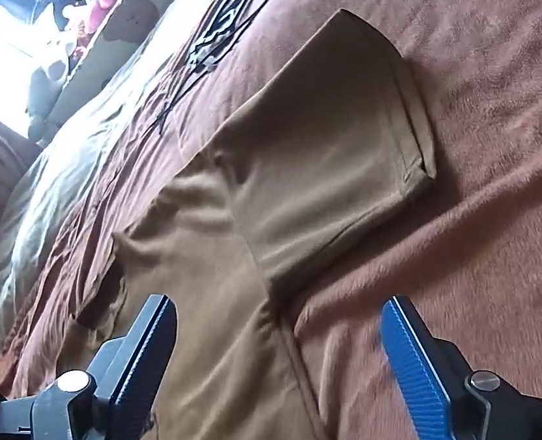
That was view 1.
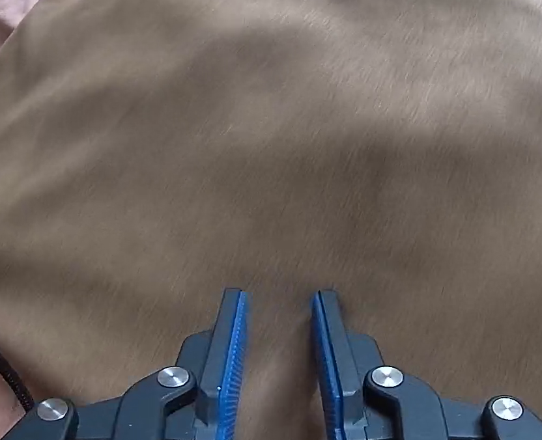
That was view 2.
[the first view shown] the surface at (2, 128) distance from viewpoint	50 inches
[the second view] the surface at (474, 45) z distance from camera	5 inches
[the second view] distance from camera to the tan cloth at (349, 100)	5 inches
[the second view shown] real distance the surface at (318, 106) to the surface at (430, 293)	3 inches
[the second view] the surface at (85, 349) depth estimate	6 inches
